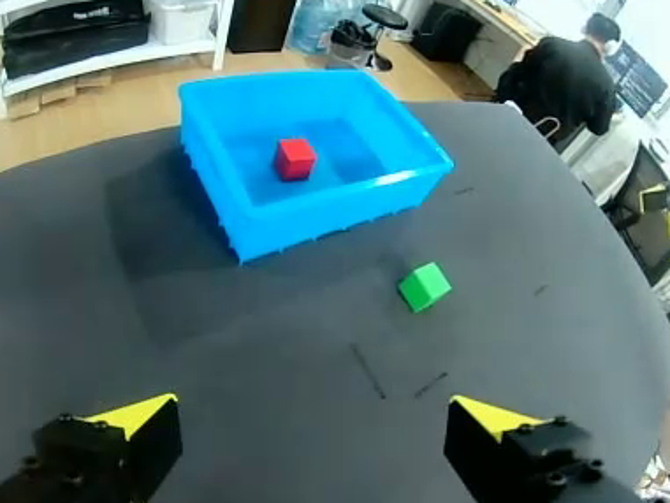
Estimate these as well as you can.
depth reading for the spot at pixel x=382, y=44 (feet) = 7.9
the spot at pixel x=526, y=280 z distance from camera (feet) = 1.3
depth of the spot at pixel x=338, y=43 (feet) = 5.9
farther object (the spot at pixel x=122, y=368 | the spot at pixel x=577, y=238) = spot at pixel x=577, y=238
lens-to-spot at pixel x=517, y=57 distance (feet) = 7.3
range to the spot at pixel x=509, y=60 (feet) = 7.6
